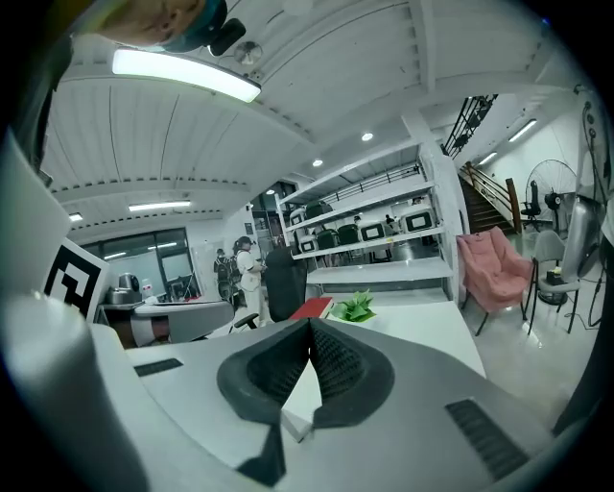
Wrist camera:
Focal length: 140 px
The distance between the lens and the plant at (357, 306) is 49.1 cm.
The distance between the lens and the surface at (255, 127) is 159.2 cm.
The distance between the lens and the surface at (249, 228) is 519.9 cm.
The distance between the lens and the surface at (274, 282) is 129.5 cm.
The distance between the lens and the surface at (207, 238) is 390.2 cm.
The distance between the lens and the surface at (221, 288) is 333.5 cm.
